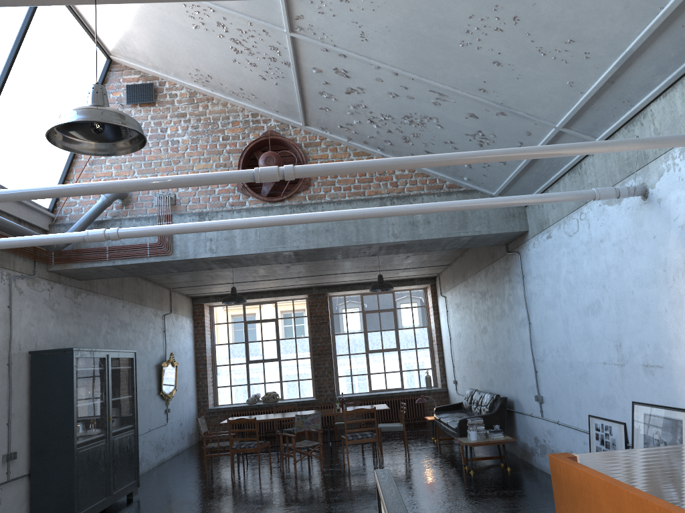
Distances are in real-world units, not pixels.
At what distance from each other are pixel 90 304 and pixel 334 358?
8541 millimetres

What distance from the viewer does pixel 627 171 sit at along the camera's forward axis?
5.52 metres

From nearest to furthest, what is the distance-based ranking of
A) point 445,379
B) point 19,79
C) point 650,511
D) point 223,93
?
point 650,511 < point 19,79 < point 223,93 < point 445,379

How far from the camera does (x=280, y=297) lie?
54.8 ft

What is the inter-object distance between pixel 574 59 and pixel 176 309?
1205cm

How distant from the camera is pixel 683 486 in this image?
4.44 metres

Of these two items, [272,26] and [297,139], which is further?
[297,139]

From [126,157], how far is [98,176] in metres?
0.48

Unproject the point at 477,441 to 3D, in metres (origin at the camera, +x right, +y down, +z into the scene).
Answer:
(2.06, 2.81, 9.01)

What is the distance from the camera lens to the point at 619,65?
4696mm

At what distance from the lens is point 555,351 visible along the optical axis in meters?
7.77

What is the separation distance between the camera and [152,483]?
10305 millimetres

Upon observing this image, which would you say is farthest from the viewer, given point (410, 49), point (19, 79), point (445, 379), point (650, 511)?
point (445, 379)

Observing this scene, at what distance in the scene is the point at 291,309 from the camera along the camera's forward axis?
1735 centimetres

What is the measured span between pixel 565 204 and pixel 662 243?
206 cm

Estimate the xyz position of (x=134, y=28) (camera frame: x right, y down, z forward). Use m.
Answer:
(-2.65, -2.91, 7.56)

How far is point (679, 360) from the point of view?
492 cm

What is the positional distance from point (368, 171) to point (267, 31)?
3.18 meters

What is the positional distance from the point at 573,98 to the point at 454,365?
1035 cm

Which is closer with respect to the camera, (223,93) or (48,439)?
(48,439)

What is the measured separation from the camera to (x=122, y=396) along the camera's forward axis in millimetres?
9249

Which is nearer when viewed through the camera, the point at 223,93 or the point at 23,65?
the point at 23,65

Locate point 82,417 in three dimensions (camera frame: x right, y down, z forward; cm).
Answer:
(-341, 211, 779)
